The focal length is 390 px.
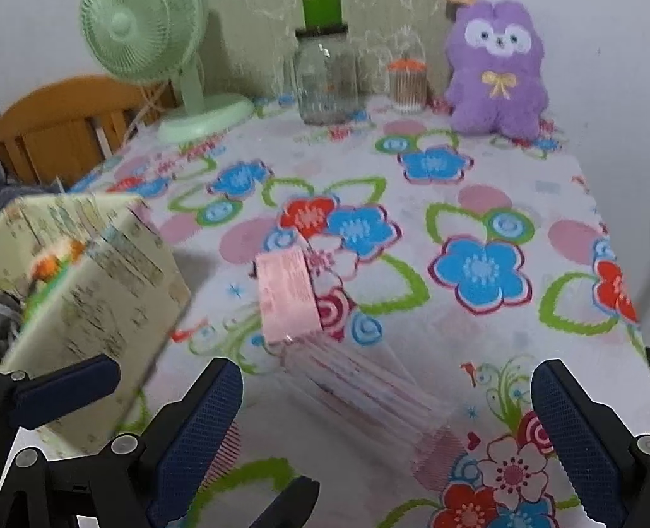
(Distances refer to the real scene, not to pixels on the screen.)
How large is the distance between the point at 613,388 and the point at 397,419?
0.454ft

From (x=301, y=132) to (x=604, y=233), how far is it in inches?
15.48

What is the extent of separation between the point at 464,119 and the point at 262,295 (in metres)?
0.339

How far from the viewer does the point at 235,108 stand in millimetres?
584

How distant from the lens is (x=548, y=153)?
40.4 cm

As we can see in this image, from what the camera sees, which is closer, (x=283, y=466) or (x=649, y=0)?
(x=283, y=466)

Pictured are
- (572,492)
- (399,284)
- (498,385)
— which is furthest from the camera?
(399,284)

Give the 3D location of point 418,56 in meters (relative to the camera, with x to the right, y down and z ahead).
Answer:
(0.138, -0.328, 0.537)

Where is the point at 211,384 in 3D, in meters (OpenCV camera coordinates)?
(-0.032, 0.033, 0.100)

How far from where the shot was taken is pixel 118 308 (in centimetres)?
21.5

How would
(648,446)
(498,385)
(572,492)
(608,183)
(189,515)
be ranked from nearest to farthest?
(648,446) < (572,492) < (189,515) < (498,385) < (608,183)

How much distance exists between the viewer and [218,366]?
10.8 cm

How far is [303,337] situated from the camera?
251 millimetres

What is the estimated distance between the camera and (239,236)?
351mm

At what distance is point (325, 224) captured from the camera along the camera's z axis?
0.345 meters

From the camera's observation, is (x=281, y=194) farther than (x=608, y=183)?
No

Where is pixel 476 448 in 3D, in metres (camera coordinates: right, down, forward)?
(0.077, 0.100, 0.180)

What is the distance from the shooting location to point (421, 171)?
39.4 cm

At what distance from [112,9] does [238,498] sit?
0.551 m

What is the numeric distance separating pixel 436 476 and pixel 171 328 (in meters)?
0.209

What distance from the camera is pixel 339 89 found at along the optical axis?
0.482 m

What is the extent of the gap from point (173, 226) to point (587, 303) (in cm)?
38.2

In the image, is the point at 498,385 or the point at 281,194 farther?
the point at 281,194
